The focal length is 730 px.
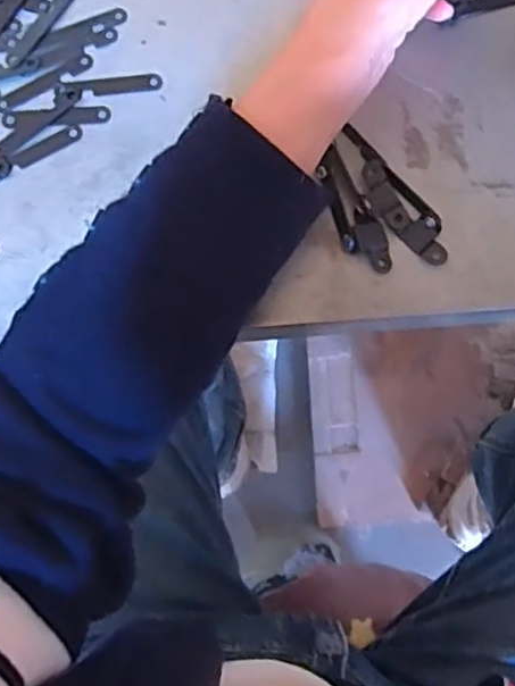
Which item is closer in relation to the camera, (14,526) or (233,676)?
(14,526)

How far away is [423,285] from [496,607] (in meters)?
0.304

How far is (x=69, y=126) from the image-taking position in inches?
14.01

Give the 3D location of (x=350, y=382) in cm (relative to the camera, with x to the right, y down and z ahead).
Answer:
(14.8, 6.0, 114.9)

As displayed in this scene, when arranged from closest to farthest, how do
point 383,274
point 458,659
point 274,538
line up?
point 383,274
point 458,659
point 274,538

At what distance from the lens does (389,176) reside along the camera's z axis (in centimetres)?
33.4

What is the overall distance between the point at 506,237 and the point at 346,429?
831 mm

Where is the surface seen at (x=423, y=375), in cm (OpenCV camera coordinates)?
(26.3, 5.0, 114.1)

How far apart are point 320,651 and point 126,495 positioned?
0.761ft

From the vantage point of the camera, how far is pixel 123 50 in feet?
1.184

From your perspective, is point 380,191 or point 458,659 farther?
point 458,659

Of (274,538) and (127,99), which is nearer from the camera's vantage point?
(127,99)

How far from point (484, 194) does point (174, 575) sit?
0.337 metres

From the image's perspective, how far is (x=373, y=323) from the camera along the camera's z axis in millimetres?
339

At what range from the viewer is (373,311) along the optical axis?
1.093 ft

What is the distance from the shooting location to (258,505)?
115.8cm

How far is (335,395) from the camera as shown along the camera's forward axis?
1.149m

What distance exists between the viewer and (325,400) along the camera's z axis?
1.149 metres

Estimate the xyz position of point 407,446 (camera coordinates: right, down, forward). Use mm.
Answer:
(233, 159, 1130)

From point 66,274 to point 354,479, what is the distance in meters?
0.897

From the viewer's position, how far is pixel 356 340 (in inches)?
45.34

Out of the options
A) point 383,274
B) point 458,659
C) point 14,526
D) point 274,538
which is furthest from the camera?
point 274,538
